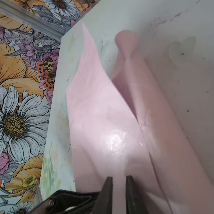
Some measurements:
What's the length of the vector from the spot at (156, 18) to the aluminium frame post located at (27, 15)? 610 millimeters
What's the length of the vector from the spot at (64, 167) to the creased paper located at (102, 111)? 374 millimeters
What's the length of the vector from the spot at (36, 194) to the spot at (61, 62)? 637 millimeters
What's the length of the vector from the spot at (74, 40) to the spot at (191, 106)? 452 millimeters
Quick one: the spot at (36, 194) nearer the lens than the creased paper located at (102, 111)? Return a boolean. false
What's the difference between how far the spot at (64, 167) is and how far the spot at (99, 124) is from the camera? 289 millimeters
